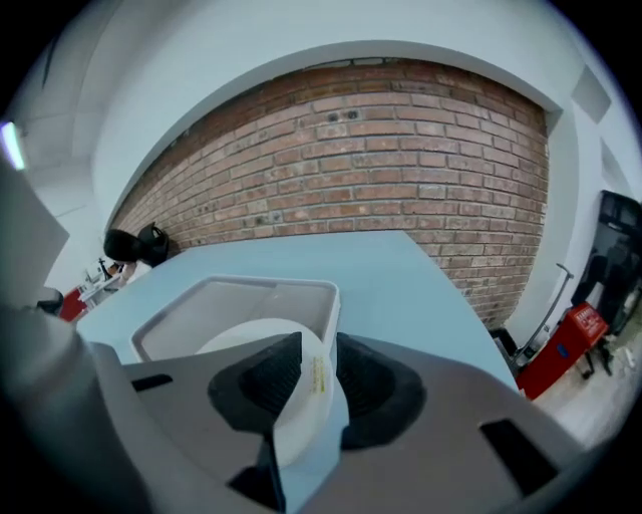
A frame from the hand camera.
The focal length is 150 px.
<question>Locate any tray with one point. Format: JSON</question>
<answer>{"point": [206, 306]}</answer>
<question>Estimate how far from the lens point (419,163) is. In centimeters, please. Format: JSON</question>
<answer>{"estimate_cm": 43.6}</answer>
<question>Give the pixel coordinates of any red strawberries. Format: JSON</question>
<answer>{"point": null}</answer>
